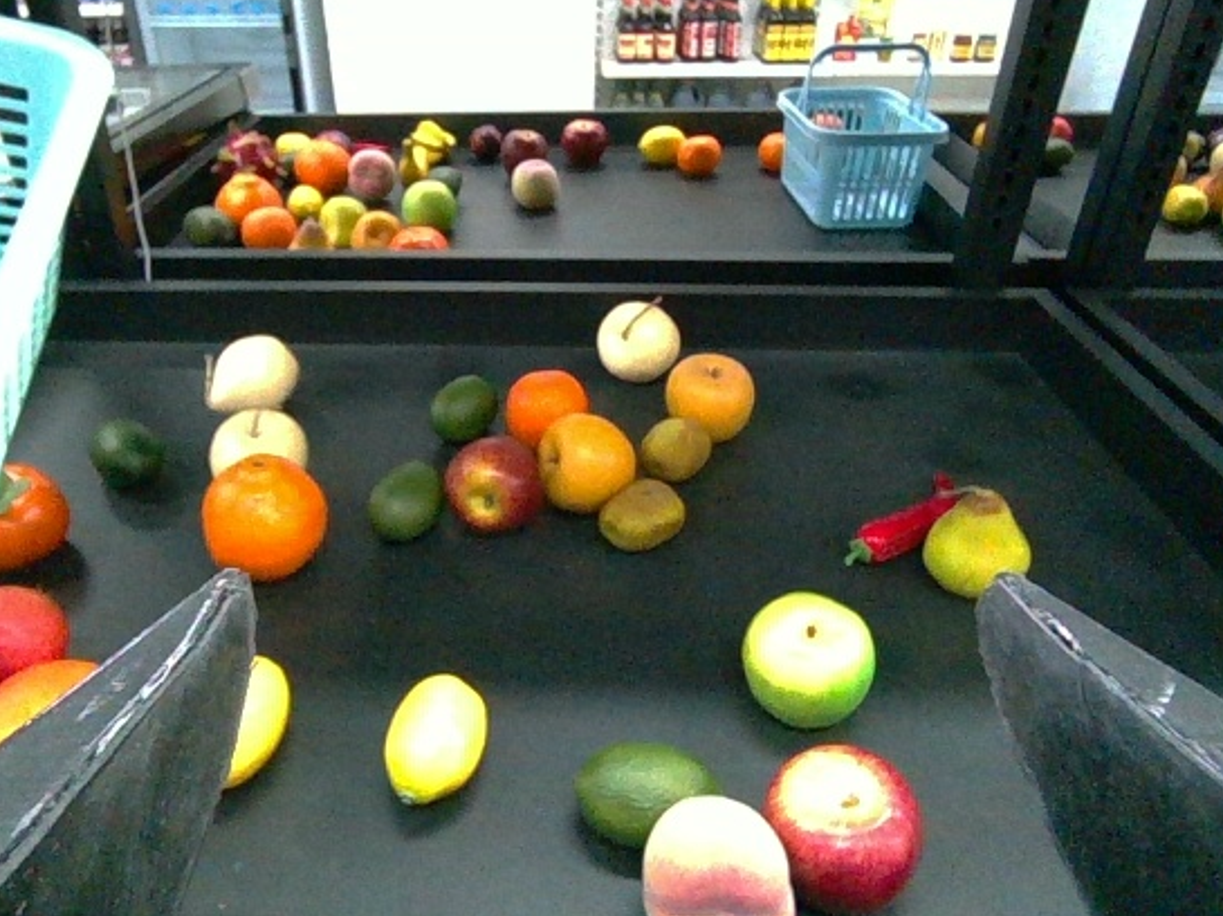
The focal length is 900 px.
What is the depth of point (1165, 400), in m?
0.80
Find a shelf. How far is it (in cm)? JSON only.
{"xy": [851, 418], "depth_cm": 90.5}
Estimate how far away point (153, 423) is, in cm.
90.6
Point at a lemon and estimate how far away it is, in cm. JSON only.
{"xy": [436, 737], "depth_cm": 53.0}
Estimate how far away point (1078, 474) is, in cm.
82.1
